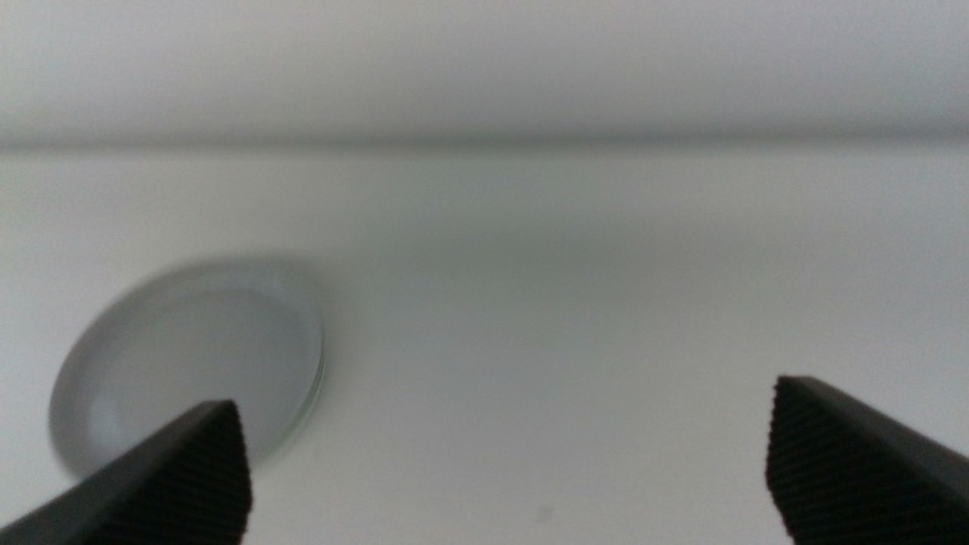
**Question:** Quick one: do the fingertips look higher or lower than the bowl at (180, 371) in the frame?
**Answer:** Lower.

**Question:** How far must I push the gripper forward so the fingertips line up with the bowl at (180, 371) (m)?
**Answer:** 0.341 metres.

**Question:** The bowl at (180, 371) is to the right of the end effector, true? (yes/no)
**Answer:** No.

